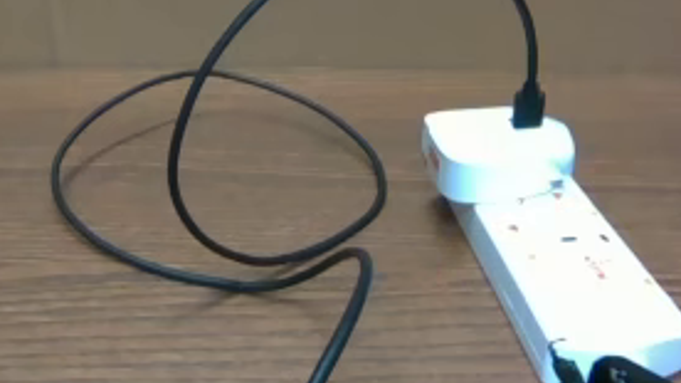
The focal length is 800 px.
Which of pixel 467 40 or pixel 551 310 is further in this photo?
pixel 467 40

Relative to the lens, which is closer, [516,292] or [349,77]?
[516,292]

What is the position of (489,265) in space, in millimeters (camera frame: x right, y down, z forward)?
(69, 34, 410)

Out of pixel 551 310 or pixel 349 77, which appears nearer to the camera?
pixel 551 310

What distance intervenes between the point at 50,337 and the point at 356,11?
0.352m

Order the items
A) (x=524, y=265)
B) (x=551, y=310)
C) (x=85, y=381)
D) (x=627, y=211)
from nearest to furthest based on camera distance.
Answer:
1. (x=85, y=381)
2. (x=551, y=310)
3. (x=524, y=265)
4. (x=627, y=211)

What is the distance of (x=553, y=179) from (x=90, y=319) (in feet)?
0.788

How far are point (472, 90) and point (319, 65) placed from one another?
0.116 m

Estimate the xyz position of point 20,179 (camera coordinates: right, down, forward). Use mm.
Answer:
(-195, -6, 467)

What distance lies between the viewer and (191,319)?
1.226ft

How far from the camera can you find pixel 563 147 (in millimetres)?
436

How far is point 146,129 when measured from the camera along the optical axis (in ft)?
1.730

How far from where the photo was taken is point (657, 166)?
0.518 metres

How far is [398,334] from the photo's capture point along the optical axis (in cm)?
37.7

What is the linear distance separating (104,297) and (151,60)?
0.284 meters

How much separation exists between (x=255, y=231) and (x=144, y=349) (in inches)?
4.07

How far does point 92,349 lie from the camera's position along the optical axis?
35.3 centimetres

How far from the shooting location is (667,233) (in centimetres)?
45.9

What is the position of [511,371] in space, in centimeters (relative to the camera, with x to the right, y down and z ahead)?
(6.9, 7.4, 36.2)

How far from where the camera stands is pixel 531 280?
373 millimetres

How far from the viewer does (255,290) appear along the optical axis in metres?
0.393

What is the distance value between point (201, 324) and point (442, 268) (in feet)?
0.412

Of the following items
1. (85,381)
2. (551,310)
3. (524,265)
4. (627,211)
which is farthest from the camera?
(627,211)
